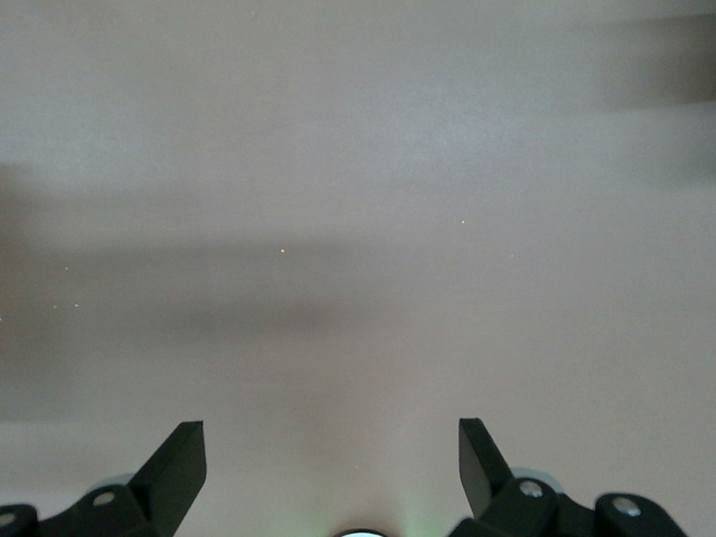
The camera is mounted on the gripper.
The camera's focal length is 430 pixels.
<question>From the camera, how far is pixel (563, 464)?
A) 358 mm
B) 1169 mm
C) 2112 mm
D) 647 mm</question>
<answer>D</answer>
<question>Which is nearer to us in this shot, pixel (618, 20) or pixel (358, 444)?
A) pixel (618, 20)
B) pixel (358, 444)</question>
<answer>A</answer>
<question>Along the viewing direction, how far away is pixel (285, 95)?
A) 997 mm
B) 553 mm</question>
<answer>B</answer>
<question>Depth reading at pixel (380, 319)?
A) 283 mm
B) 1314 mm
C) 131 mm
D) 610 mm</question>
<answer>D</answer>
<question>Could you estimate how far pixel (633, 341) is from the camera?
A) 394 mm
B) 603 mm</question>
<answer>B</answer>
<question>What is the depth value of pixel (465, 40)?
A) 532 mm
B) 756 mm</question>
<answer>A</answer>
